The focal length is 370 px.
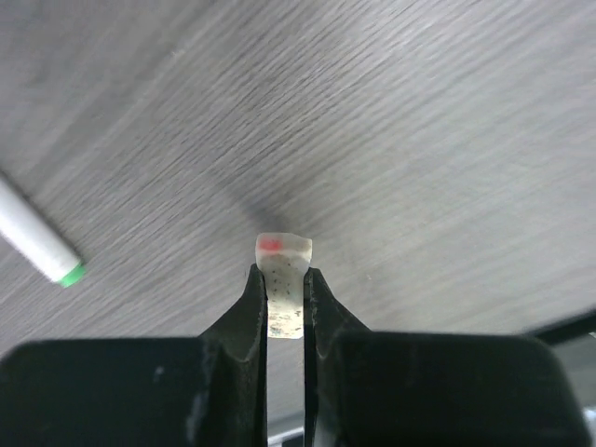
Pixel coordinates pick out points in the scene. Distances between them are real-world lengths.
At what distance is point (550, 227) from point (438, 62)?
97mm

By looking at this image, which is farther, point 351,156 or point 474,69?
point 351,156

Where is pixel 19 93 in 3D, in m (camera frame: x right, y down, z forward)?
(-0.091, -0.043, 0.118)

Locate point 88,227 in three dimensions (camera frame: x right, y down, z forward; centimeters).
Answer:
(-9.1, 0.1, 15.7)

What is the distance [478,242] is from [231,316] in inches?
4.87

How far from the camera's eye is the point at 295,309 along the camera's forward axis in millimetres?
142

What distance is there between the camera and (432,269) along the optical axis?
0.18 meters

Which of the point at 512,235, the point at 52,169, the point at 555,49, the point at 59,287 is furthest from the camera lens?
the point at 59,287

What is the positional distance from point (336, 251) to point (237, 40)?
9.7 centimetres

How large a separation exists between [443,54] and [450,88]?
0.47 inches

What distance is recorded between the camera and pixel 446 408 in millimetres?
31

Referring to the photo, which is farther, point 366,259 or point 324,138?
point 366,259

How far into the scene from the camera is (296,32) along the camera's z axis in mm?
107

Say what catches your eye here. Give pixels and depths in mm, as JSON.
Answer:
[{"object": "green marker", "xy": [38, 245], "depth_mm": 151}, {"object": "eraser", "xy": [284, 253], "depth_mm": 134}]

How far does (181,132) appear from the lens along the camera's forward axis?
0.420 ft

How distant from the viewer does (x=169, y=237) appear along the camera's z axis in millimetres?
161

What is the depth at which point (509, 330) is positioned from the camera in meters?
0.21

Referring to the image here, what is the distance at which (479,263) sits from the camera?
6.87 inches
